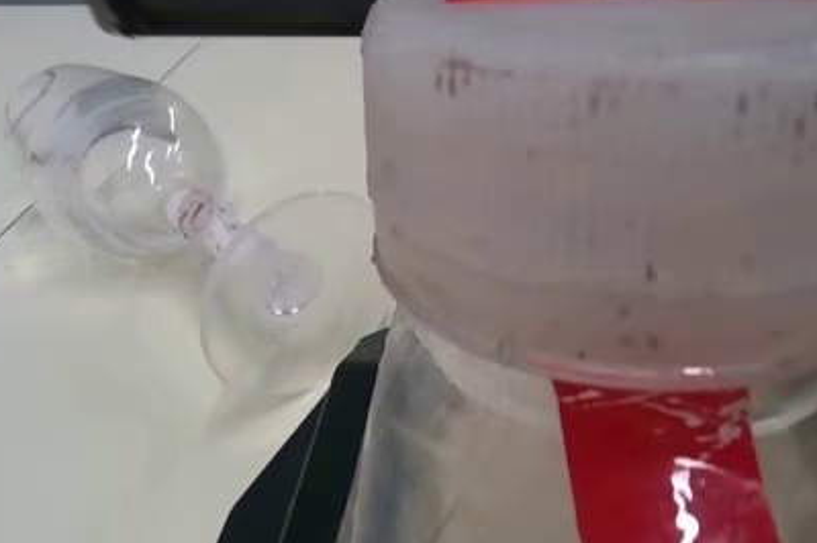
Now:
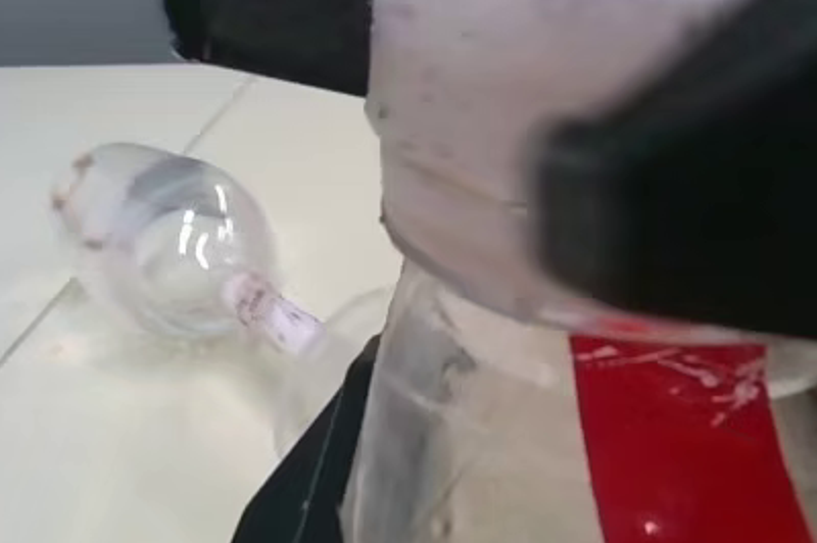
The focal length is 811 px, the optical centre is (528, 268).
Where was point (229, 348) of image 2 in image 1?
[179, 266]
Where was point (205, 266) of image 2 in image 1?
[150, 183]
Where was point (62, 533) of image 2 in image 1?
[8, 437]
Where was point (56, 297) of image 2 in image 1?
[12, 221]
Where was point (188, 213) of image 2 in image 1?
[136, 132]
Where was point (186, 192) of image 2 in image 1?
[131, 110]
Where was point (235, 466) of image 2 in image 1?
[180, 375]
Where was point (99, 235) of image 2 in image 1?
[43, 150]
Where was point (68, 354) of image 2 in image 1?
[20, 272]
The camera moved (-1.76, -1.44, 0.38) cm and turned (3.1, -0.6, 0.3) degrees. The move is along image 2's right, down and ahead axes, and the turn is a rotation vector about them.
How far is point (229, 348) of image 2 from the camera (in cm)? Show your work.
Same point in image 1: (179, 266)
Lens distortion: small
With the camera's turn undone = (179, 266) rotated by (-3.1, 0.6, -0.3) degrees = (189, 312)
Disparity in x = 189 - 229 = -40 px
Pixels from centre = 189 - 528 = -339 px
Depth = (focal length * move right - pixels from centre * move ahead) / disparity = (811 * (-1.76) - (-339) * 0.38) / (-40) = (-1427.36 - (-128.82)) / (-40) = -1298.54 / (-40) = 32.5 cm
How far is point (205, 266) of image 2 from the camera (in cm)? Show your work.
Same point in image 1: (150, 183)
Lens distortion: small
With the camera's turn undone = (150, 183) rotated by (-3.1, 0.6, -0.3) degrees = (161, 229)
Disparity in x = 161 - 205 = -44 px
Pixels from centre = 161 - 528 = -367 px
Depth = (focal length * move right - pixels from centre * move ahead) / disparity = (811 * (-1.76) - (-367) * 0.38) / (-44) = (-1427.36 - (-139.46)) / (-44) = -1287.9 / (-44) = 29.3 cm
